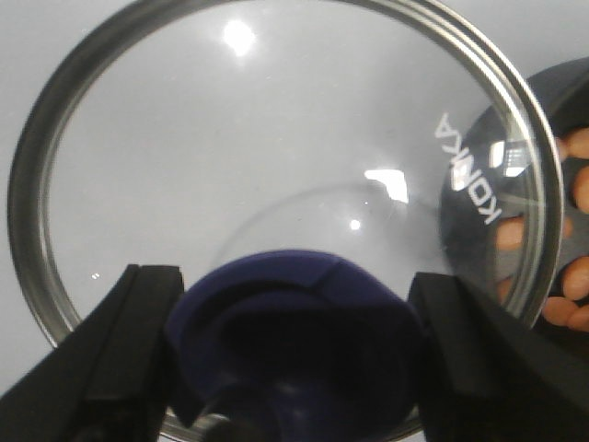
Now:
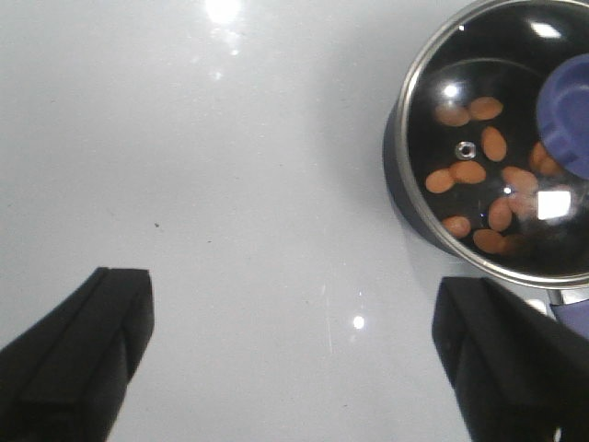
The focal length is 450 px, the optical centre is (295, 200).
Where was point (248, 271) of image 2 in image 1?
hidden
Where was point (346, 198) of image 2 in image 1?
[381, 260]
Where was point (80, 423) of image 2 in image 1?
on the gripper
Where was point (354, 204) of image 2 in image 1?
[392, 268]
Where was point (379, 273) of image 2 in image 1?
hidden
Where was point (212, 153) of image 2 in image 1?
[207, 204]
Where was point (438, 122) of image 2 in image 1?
hidden
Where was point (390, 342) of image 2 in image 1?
hidden
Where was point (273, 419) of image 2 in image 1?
out of view
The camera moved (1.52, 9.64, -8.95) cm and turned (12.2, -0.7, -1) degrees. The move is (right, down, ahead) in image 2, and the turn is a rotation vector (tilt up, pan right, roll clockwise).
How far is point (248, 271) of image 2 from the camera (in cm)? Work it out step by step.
In image 1: hidden, so can't triangulate
Estimated depth ≈ 34.9 cm
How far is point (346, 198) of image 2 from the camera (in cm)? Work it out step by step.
In image 1: (381, 260)
Lens distortion: small
With the camera's turn undone = (381, 260) rotated by (-12.2, 0.7, 1) degrees = (390, 364)
Parallax in y = 364 − 198 = 166 px
Pixels from centre = 364 − 200 = 164 px
Depth = (focal length × move down − pixels from centre × move ahead) ÷ parallax = (450 × 9.64 − 164 × (-8.95)) ÷ 166 = (4338 − (-1467.8)) ÷ 166 = 5805.8 ÷ 166 = 35.0 cm
